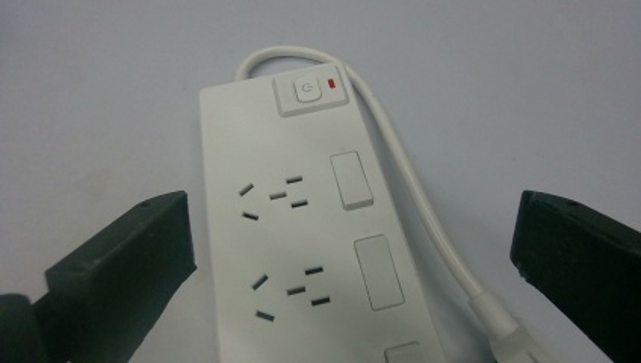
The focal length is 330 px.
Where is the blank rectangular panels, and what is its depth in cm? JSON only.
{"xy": [351, 179], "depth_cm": 15.7}
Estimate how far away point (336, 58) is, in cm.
21.5
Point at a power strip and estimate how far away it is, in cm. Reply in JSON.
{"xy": [303, 250], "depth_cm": 14.4}
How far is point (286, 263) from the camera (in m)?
0.14
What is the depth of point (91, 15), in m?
0.26
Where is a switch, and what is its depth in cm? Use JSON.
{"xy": [304, 89], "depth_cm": 17.9}
